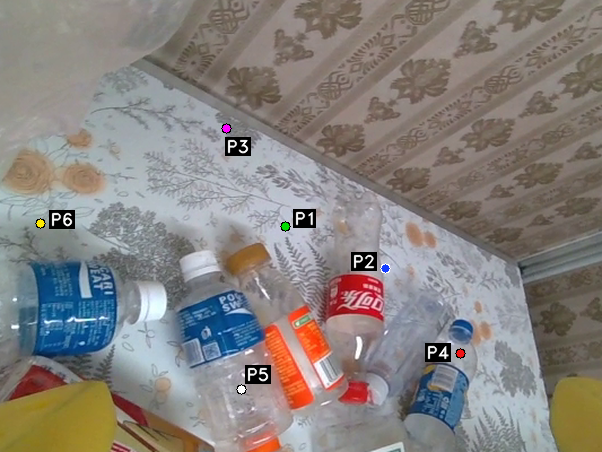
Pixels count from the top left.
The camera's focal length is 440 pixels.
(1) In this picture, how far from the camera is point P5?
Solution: 33.4 cm
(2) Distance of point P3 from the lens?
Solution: 50.3 cm
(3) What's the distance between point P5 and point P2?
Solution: 31.0 cm
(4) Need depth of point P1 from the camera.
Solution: 50.2 cm
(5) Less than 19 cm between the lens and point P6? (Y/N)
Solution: N
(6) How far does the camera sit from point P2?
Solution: 59.1 cm
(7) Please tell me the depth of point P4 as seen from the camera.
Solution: 55.7 cm
